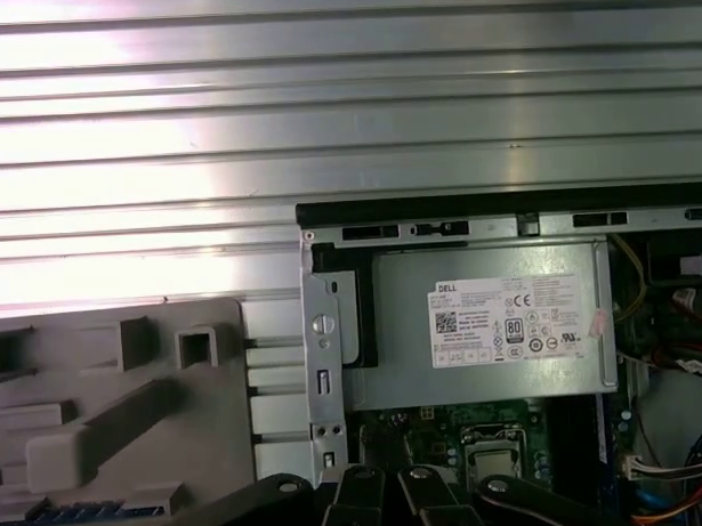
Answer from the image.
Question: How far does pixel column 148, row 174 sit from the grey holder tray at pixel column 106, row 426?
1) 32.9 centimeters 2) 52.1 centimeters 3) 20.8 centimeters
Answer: 3) 20.8 centimeters

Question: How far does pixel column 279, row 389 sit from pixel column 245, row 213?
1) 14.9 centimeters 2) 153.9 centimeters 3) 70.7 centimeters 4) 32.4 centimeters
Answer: 1) 14.9 centimeters

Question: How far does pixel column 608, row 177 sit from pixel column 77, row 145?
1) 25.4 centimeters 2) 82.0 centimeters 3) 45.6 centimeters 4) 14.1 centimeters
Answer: 3) 45.6 centimeters

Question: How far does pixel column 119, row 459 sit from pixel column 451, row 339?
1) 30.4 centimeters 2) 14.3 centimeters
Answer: 1) 30.4 centimeters

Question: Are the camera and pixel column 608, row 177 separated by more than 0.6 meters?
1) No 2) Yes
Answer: 1) No

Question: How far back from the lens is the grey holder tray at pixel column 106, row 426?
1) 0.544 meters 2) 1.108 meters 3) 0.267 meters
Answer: 3) 0.267 meters

